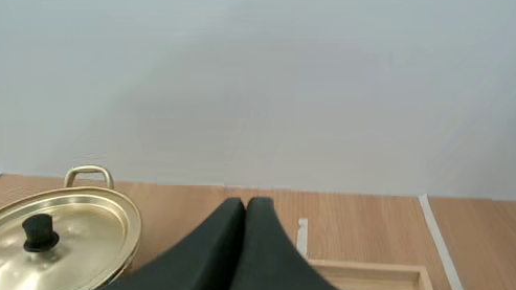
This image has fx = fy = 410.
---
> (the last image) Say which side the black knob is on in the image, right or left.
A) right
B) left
B
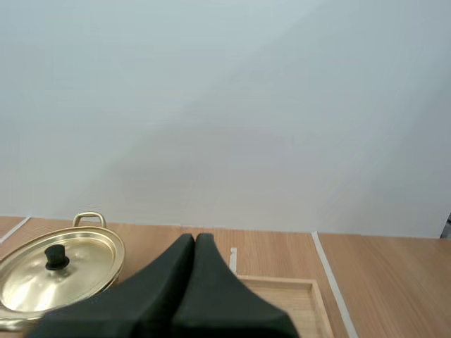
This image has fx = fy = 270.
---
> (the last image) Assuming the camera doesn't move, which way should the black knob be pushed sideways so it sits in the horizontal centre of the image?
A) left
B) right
B
